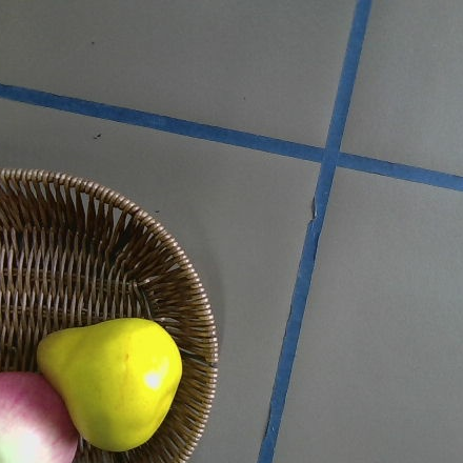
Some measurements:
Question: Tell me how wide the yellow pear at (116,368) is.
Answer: Approximately 6.8 cm.

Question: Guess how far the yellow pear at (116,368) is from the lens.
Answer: Approximately 26.0 cm.

